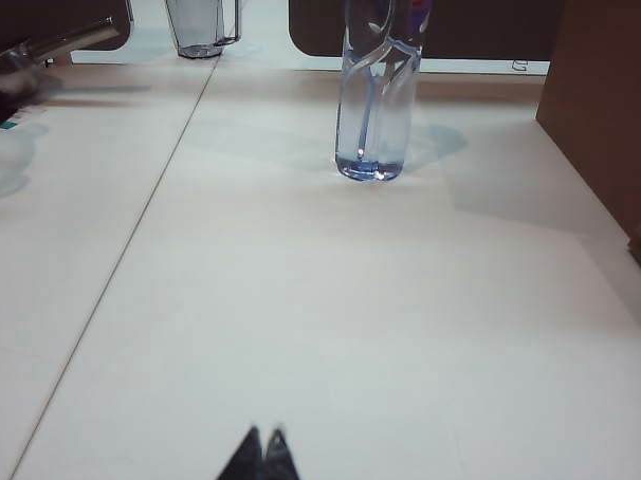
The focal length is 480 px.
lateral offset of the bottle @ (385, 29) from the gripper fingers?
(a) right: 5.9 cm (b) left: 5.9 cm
a
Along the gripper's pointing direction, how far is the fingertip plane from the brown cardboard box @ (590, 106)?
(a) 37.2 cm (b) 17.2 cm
a
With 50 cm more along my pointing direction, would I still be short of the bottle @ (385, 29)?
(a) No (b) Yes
a
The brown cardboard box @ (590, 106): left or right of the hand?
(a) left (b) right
b
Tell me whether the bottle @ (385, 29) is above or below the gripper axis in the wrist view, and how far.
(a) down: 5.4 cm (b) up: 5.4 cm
b
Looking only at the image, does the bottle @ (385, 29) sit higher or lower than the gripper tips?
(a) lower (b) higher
b
